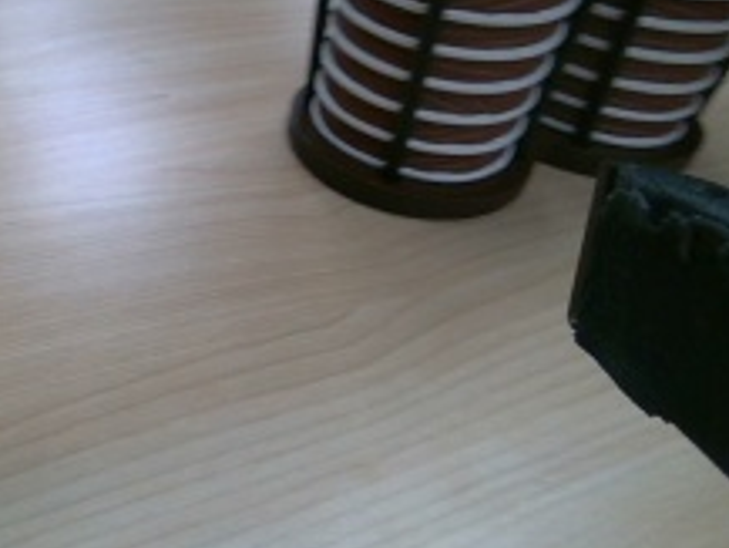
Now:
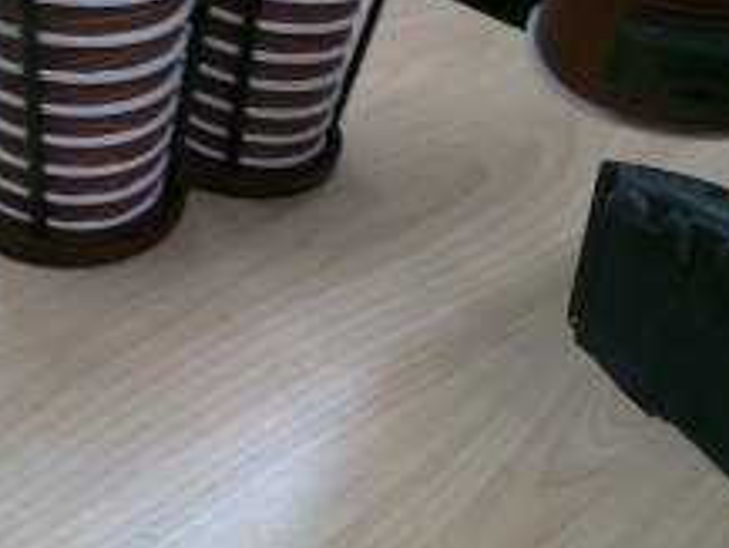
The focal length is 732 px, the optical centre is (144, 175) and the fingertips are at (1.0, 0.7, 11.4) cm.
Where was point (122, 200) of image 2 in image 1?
[480, 155]
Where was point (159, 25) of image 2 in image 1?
out of view
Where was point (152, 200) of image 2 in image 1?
[504, 161]
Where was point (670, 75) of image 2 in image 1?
out of view
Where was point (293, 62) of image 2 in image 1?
[682, 30]
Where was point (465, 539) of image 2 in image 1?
out of view
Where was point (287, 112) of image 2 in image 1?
[658, 87]
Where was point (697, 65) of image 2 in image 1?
out of view
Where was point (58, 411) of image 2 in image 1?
[427, 347]
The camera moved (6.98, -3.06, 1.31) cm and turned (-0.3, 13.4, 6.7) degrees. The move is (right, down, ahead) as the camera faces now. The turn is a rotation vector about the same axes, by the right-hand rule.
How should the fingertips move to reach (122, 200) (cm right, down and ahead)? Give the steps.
Same point in image 1: (480, 155)
Lens distortion: small
Corrected for the turn = (480, 155) rotated by (0.3, -13.4, -6.7) degrees = (286, 126)
Shift in x = 286 - 122 = 164 px
Pixels from centre = 286 - 144 = 142 px
Depth = (focal length * move right - pixels from centre * move ahead) / shift = (732 * 6.98 - 142 * 1.31) / 164 = (5109.36 - 186.02) / 164 = 4923.34 / 164 = 30.0 cm
Right of the camera = (x - centre x) * depth / focal length = (122 - 144) * 30.0 / 732 = -0.9 cm
Down from the camera = (y - centre y) * depth / focal length = (200 - 175) * 30.0 / 732 = 1.0 cm
From the fingertips = (right, down, depth) - fingertips = (-0.9, 1.0, 30.0) - (1.0, 0.7, 11.4) = (-1.9, 0.3, 18.6) cm
Between the fingers? no
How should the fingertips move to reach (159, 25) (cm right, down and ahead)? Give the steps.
Same point in image 1: out of view, so can't triangulate
Estimated depth: about 26.1 cm
Right of the camera = (x - centre x) * depth / focal length = (159 - 144) * 26.1 / 732 = 0.5 cm
Down from the camera = (y - centre y) * depth / focal length = (25 - 175) * 26.1 / 732 = -5.3 cm
From the fingertips = (right, down, depth) - fingertips = (0.5, -5.3, 26.1) - (1.0, 0.7, 11.4) = (-0.5, -6.0, 14.7) cm
Between the fingers? no
